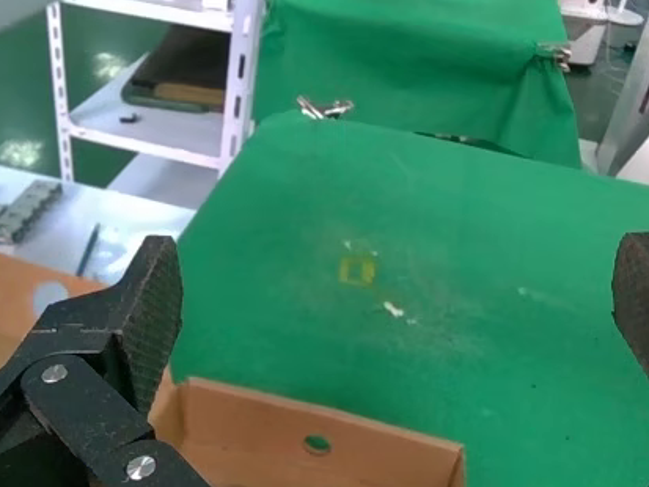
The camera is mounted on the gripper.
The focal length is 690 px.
Are the camera and the surface at 29,63 separated by more than 5 m? -> No.
Are the camera and the surface at 583,277 separated by more than 1.3 m? -> No.
Are the camera and the surface at 458,5 separated by more than 0.6 m? -> Yes.
Are the camera and the surface at 27,156 separated by more than 1.2 m? -> Yes.
Are the camera and the surface at 129,187 separated by more than 0.8 m? -> Yes.
Are the camera and the surface at 346,217 separated by more than 1 m? -> No.
Using depth, how far is the surface at 129,187 from the surface at 2,264? No need to be exact. -> approx 1.4 m
In this picture, how far from the camera is the surface at 2,264? No need to be exact. -> Somewhere near 0.4 m.
